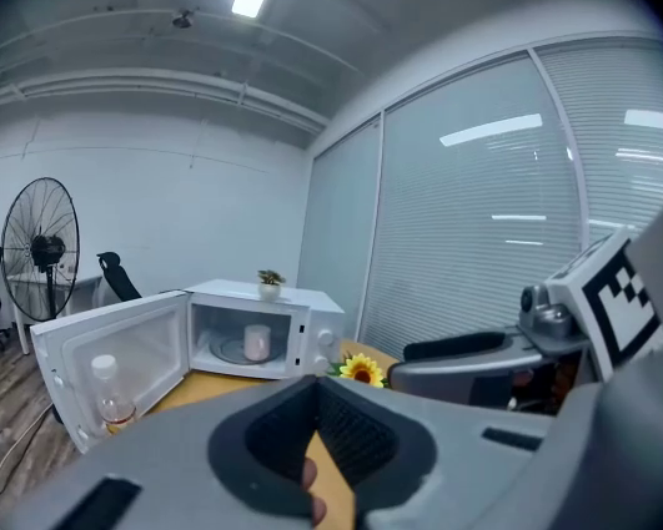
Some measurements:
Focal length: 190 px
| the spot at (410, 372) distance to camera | 0.11 metres. |
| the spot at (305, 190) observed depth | 2.38 metres. |
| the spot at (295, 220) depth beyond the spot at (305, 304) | 1.84 metres. |
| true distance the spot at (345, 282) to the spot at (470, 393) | 1.41 metres. |
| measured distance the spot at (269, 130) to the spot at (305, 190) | 0.95 metres. |
